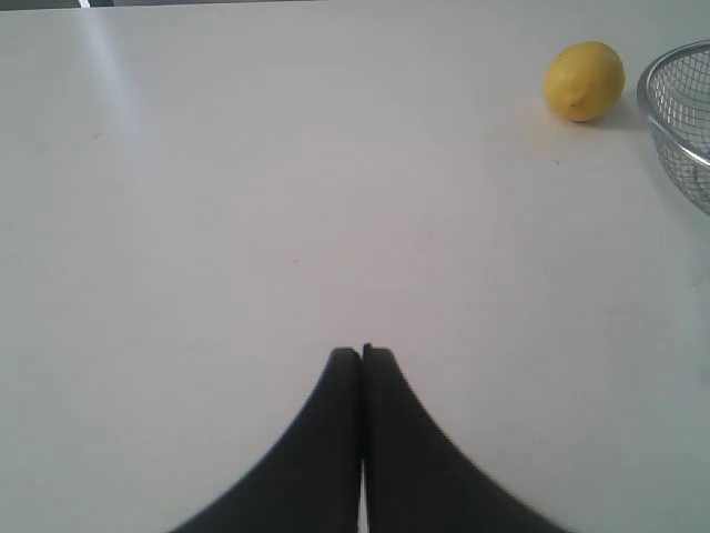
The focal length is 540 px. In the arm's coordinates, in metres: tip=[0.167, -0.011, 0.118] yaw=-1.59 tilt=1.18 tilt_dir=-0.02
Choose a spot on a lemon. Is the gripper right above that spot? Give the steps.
Lemon: pixel (582, 79)
Spot straight below the gripper: below the picture
Error right in the picture ~ 0.153 m
Error up in the picture ~ 0.279 m
Picture right, in the arm's axes = (cos(yaw), sin(yaw)) = (cos(-1.59), sin(-1.59)) = (-0.019, -1.000)
Picture up, in the arm's axes = (-sin(yaw), cos(yaw)) = (1.000, -0.019)
Move = error right * picture right + error up * picture up = 0.153 * (-0.019, -1.000) + 0.279 * (1.000, -0.019) = (0.276, -0.158) m
New position = tip + move = (0.167, -0.011) + (0.276, -0.158) = (0.443, -0.169) m
Length of the move = sqrt(0.276**2 + (-0.158)**2) = 0.318 m
Lined up (within 0.02 m)? 0.318 >= 0.02, so no
